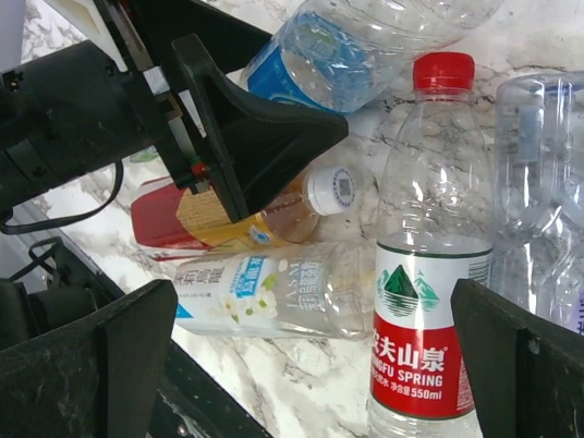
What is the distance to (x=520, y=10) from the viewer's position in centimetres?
24.8

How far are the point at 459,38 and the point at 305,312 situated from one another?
0.608 ft

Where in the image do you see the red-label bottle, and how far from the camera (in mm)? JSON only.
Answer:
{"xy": [417, 336], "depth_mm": 239}

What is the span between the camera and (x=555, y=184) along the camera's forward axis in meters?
0.212

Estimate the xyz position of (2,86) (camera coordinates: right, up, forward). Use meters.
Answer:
(-0.123, 0.057, 0.213)

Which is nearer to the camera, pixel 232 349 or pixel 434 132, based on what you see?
pixel 434 132

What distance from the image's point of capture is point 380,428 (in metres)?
0.266

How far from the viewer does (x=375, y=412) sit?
267 millimetres

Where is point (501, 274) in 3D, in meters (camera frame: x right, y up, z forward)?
(0.107, -0.028, 0.232)

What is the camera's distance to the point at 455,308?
0.469 ft

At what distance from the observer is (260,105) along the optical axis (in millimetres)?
218

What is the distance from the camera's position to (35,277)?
637 millimetres

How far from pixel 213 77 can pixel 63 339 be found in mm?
117

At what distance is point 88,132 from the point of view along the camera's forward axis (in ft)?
0.719

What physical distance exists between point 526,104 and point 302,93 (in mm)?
117

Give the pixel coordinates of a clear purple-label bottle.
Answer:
(559, 193)

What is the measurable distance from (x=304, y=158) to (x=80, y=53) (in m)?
0.118

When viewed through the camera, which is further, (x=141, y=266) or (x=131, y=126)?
(x=141, y=266)

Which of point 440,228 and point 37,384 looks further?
point 440,228
